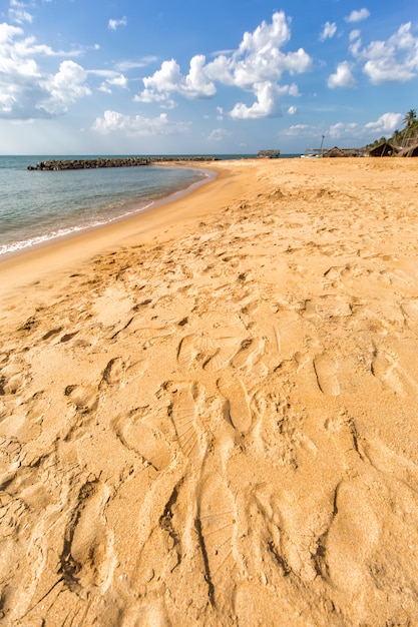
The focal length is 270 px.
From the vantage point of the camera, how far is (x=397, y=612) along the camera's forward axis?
1.23m

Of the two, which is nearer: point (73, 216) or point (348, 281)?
point (348, 281)

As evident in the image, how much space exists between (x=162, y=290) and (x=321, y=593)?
136 inches

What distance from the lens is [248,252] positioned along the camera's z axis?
490 cm

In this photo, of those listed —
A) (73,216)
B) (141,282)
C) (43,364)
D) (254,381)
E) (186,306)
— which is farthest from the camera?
(73,216)

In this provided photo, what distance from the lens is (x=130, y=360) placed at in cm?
283

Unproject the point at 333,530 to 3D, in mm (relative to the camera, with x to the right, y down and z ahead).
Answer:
(679, 1186, 1499)

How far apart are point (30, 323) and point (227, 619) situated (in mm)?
3991

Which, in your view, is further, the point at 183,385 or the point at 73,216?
the point at 73,216

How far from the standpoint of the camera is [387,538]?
1.45 meters

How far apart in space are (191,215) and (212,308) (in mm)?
7467

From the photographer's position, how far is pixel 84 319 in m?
3.77

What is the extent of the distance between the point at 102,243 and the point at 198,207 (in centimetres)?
495

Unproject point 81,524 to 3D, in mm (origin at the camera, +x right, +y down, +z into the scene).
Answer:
(-761, 1262, 1641)

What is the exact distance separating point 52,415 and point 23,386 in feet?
2.07

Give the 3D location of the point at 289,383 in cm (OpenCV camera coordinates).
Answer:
(68, 59, 233)

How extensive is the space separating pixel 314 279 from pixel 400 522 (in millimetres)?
2806

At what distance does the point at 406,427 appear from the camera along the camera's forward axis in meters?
1.93

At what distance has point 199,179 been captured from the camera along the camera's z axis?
2530 cm

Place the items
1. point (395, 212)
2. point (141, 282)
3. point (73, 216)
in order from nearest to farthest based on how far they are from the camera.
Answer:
1. point (141, 282)
2. point (395, 212)
3. point (73, 216)

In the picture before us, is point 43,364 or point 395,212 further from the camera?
point 395,212

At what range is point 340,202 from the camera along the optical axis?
7.79m

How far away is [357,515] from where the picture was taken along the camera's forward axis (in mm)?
1542
